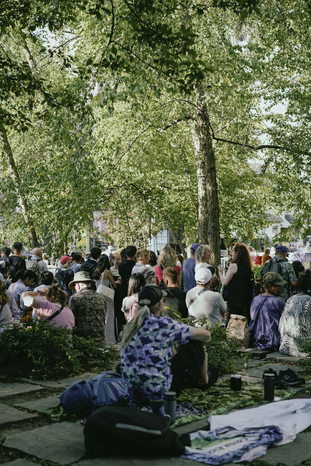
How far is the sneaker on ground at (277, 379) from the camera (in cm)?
641.4
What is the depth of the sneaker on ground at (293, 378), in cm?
654.3
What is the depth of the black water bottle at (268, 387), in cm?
575.4
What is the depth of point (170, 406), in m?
4.906
